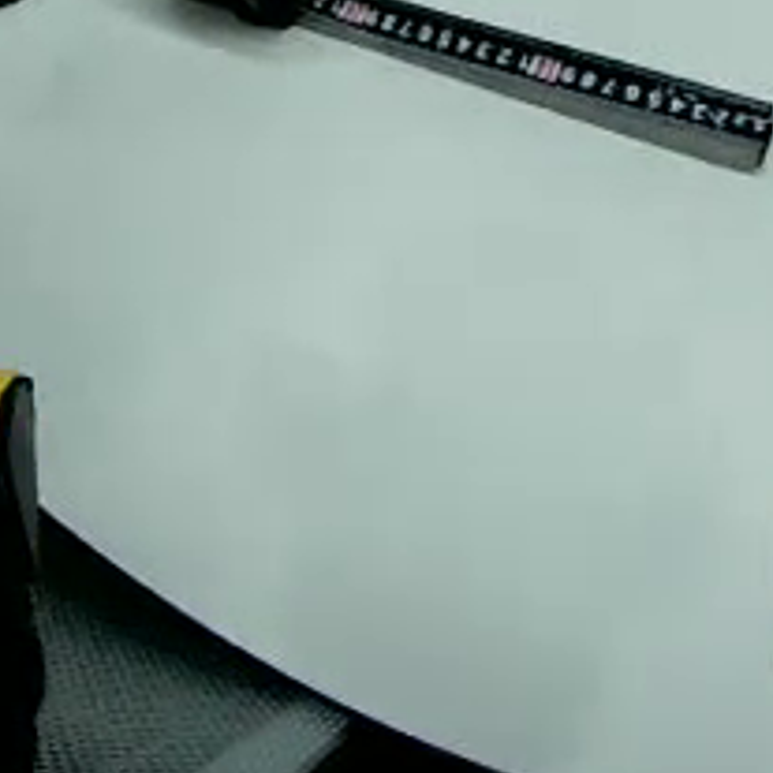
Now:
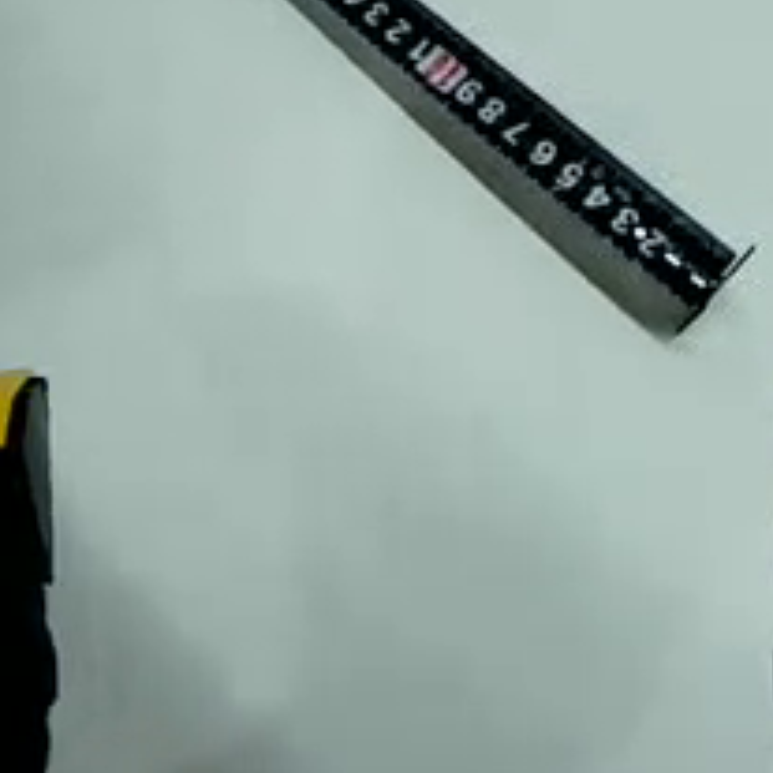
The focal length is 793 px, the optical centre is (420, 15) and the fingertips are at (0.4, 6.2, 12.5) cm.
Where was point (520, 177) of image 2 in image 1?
[626, 110]
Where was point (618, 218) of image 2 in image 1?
[694, 112]
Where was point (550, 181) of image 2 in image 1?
[645, 105]
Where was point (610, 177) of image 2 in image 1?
[679, 90]
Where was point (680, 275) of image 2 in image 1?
[748, 128]
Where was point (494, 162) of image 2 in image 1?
[606, 109]
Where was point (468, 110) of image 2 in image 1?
[575, 85]
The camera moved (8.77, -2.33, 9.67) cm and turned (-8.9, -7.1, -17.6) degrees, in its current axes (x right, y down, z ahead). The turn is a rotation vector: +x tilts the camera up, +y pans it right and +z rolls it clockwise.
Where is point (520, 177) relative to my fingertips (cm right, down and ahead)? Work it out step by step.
Match in image 1: (626, 110)
Lens distortion: small
Corrected for the turn = (626, 110) rotated by (8.9, 7.1, 17.6) degrees = (709, 64)
Parallax in x = 709 - 520 = 189 px
Pixels from centre = 709 - 420 = 289 px
Depth = (focal length * move right - pixels from centre * move ahead) / parallax = (793 * 8.77 - 289 * 9.67) / 189 = (6954.61 - 2794.63) / 189 = 4159.98 / 189 = 22.0 cm
Right of the camera = (x - centre x) * depth / focal length = (520 - 420) * 22.0 / 793 = 2.8 cm
Down from the camera = (y - centre y) * depth / focal length = (177 - 15) * 22.0 / 793 = 4.5 cm
Offset = (right, down, depth) - fingertips = (2.8, 4.5, 22.0) - (0.4, 6.2, 12.5) = (2.4, -1.7, 9.5) cm
Between the fingers? no
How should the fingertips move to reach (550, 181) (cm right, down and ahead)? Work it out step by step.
Match in image 1: (645, 105)
Lens distortion: small
Corrected for the turn = (645, 105) rotated by (8.9, 7.1, 17.6) degrees = (730, 65)
Parallax in x = 730 - 550 = 180 px
Pixels from centre = 730 - 420 = 310 px
Depth = (focal length * move right - pixels from centre * move ahead) / parallax = (793 * 8.77 - 310 * 9.67) / 180 = (6954.61 - 2997.7) / 180 = 3956.91 / 180 = 22.0 cm
Right of the camera: about 3.7 cm
Down from the camera: about 4.7 cm
Offset = (right, down, depth) - fingertips = (3.7, 4.7, 22.0) - (0.4, 6.2, 12.5) = (3.3, -1.5, 9.5) cm
Between the fingers? no
